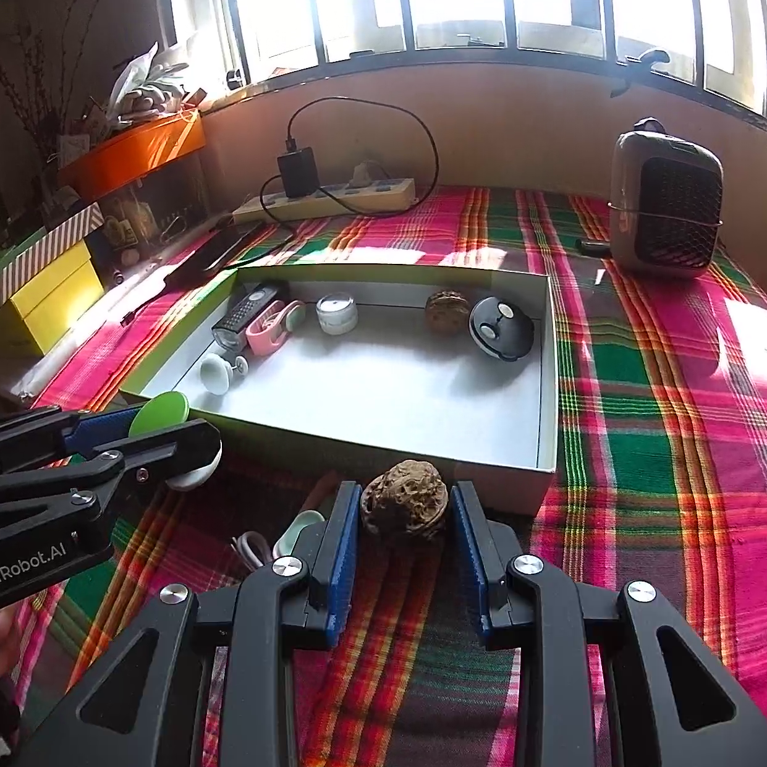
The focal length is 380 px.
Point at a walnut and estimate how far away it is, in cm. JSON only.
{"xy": [403, 500], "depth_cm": 10.4}
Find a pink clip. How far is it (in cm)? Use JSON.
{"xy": [269, 330], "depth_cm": 23.8}
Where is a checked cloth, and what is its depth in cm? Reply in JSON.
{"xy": [712, 475], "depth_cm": 14.8}
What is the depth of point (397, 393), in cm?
21.0
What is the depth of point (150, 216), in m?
0.454
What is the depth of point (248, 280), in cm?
28.5
